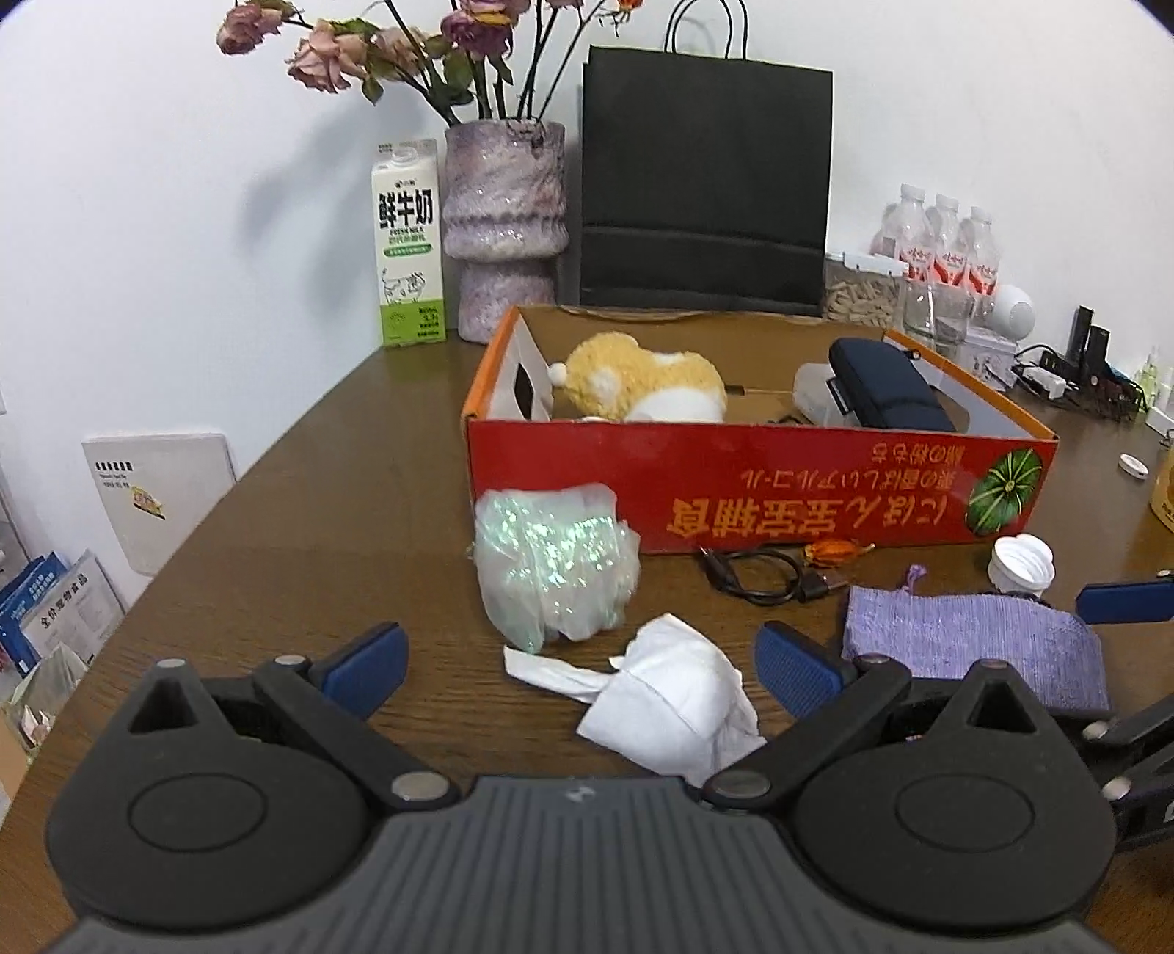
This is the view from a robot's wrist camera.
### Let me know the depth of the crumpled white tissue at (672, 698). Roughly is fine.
Around 16 centimetres.

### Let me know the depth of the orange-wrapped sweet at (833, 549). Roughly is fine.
Around 25 centimetres.

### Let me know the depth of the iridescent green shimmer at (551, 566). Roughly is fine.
Around 18 centimetres.

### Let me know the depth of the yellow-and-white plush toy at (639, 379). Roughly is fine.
Around 33 centimetres.

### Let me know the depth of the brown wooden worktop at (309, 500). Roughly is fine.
Around 31 centimetres.

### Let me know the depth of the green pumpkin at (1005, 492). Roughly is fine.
Around 25 centimetres.

